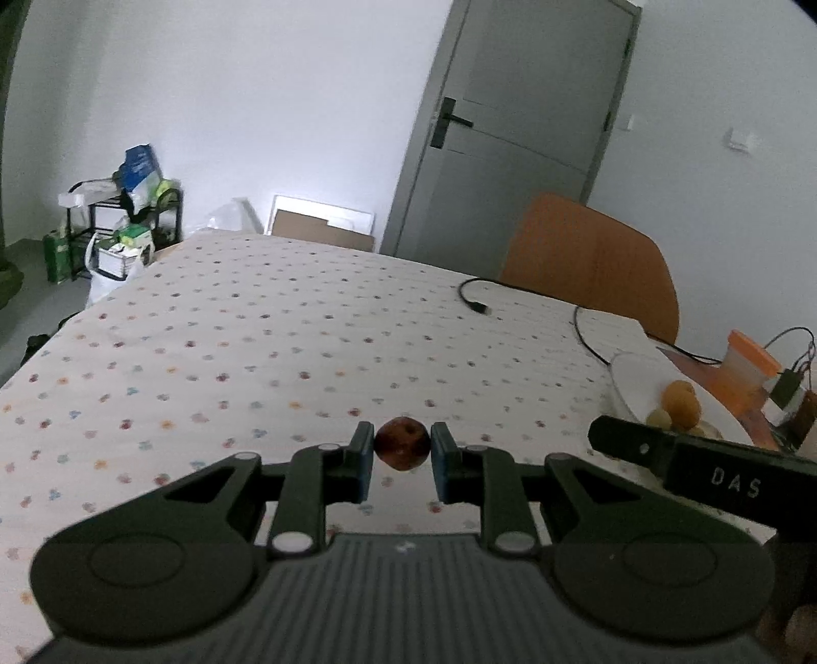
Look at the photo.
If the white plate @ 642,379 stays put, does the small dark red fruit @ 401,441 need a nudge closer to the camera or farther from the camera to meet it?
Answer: Farther.
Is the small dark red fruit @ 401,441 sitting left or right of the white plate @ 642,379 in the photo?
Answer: Left.
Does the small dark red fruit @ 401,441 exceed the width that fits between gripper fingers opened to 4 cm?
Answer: No.
